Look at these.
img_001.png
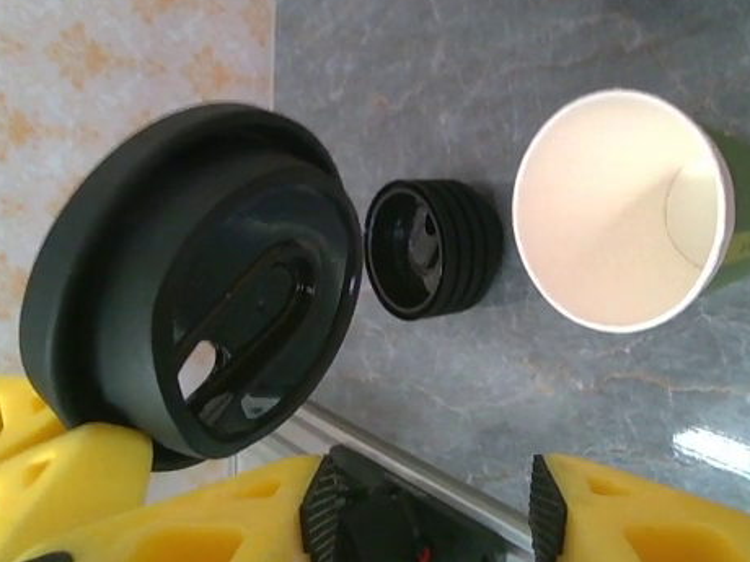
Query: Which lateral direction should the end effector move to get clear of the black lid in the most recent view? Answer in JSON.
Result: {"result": "right"}
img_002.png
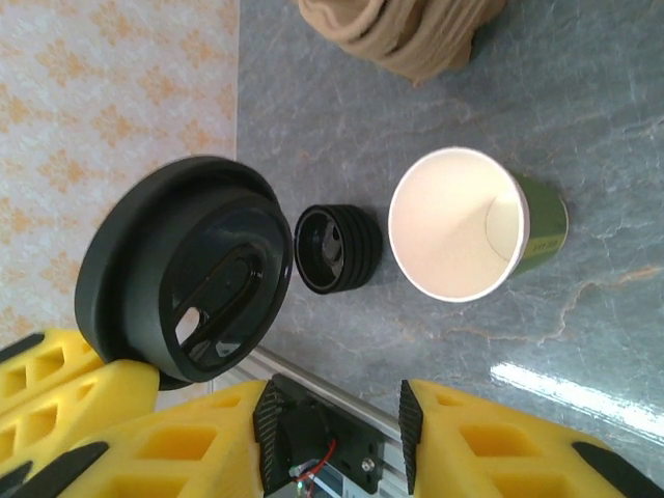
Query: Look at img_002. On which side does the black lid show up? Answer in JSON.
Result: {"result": "left"}
